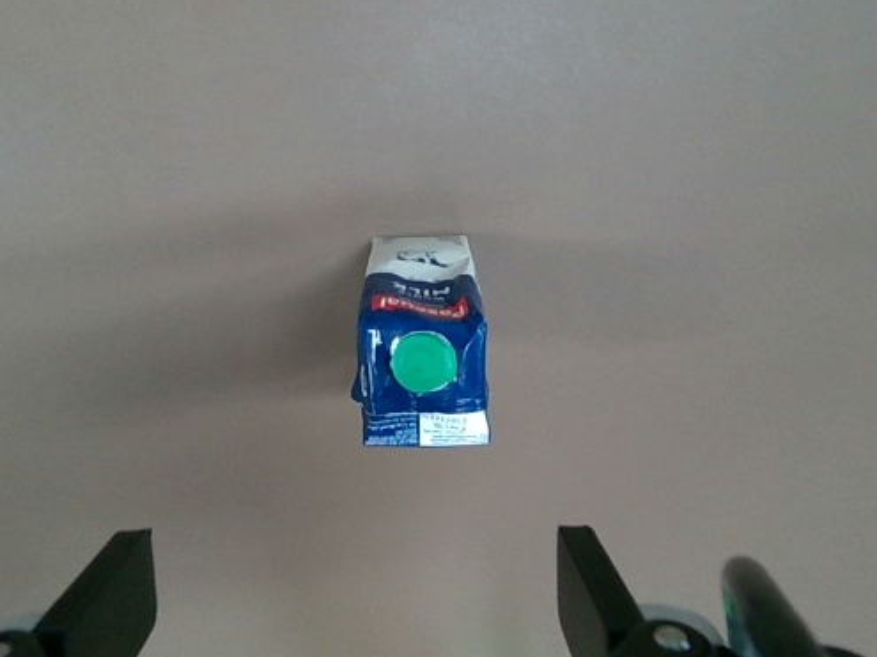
Input: Compute the lateral displacement of the milk from the center of the fingertips.
A. right by 1.0 inches
B. left by 1.0 inches
Output: A
Input: In the approach direction, what's the distance between the fingertips and the milk?
A. 26.1 inches
B. 7.5 inches
C. 48.5 inches
D. 14.0 inches
Output: B
